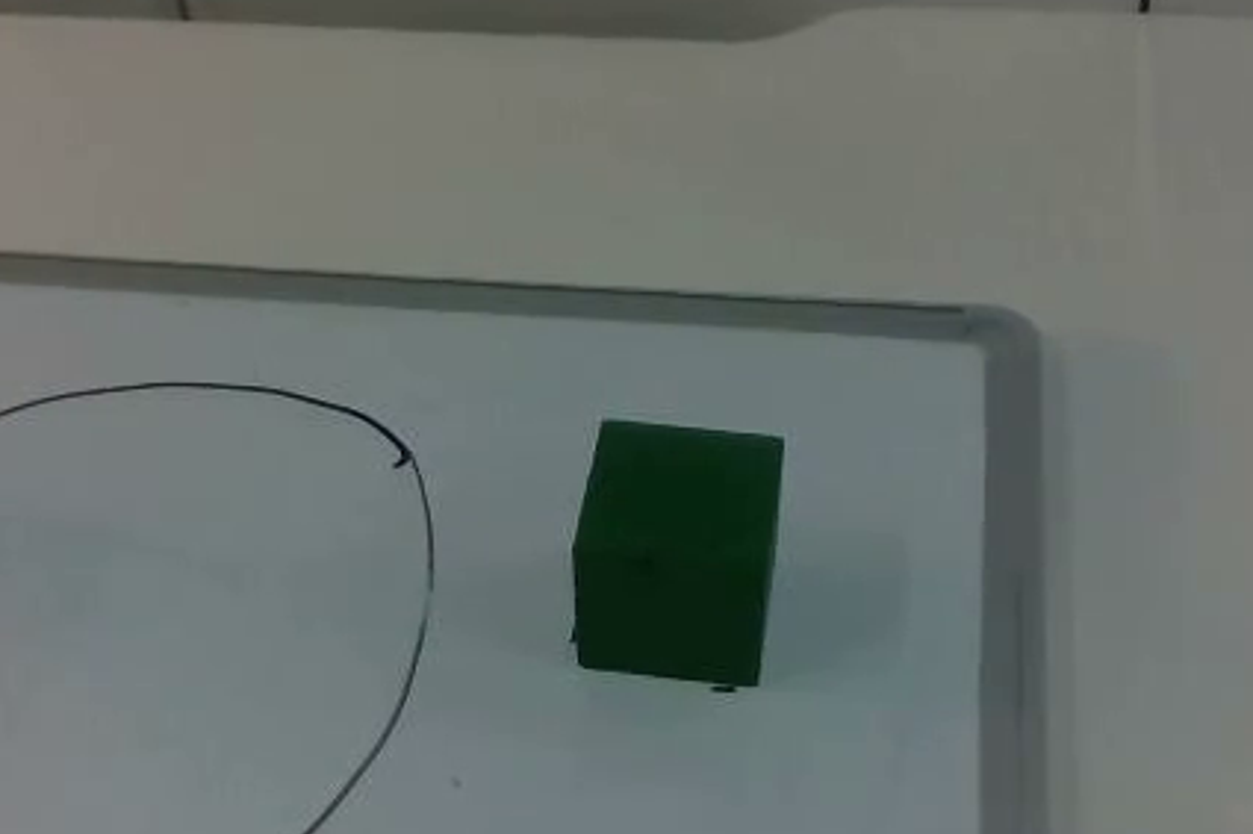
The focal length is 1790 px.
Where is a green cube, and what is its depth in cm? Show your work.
Location: (679, 555)
Edges: (662, 676), (686, 430)
Span in the image = √((686 − 662)² + (676 − 430)²) = 247 px
Physical span ≈ 6.5 cm
Depth = focal length × physical span ÷ span in the image = 1790 × 6.5 ÷ 247 = 47.1 cm
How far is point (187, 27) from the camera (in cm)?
72.5
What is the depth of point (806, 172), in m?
0.64
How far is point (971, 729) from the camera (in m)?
0.47
